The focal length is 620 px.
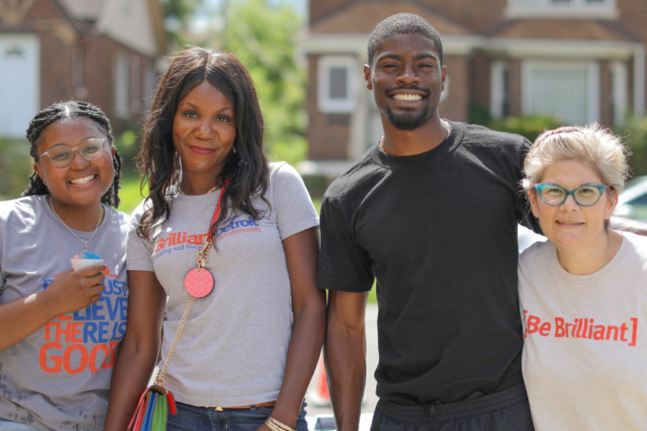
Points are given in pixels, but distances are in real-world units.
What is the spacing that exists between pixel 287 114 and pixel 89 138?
29135 mm

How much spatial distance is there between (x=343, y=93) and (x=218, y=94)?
16.0 meters

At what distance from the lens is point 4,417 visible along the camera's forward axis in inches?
99.2

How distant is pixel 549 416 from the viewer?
2.32 m

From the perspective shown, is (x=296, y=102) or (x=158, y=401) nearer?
(x=158, y=401)

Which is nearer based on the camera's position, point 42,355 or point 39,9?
point 42,355

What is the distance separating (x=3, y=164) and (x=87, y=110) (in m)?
12.3

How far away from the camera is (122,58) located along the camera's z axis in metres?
22.8

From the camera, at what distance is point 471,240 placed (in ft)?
8.01

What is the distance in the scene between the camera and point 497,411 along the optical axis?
7.84 feet

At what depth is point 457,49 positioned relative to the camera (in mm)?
17593

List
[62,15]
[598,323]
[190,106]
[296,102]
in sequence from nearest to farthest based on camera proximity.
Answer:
[598,323], [190,106], [62,15], [296,102]

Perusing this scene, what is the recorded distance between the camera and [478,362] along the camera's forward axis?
7.90 ft

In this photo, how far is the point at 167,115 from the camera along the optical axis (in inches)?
109

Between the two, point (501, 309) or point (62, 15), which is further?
point (62, 15)

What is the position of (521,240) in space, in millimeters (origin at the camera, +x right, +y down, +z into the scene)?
(2066, 265, 6487)

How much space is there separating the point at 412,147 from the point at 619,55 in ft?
61.9

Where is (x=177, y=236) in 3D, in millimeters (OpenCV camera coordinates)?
(-620, 87, 2650)

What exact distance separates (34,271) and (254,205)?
96cm

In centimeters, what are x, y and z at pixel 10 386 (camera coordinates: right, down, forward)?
(-128, 70, 256)

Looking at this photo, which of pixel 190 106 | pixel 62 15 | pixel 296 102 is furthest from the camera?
pixel 296 102

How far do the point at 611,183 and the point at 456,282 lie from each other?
68cm

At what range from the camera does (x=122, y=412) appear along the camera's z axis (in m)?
2.62
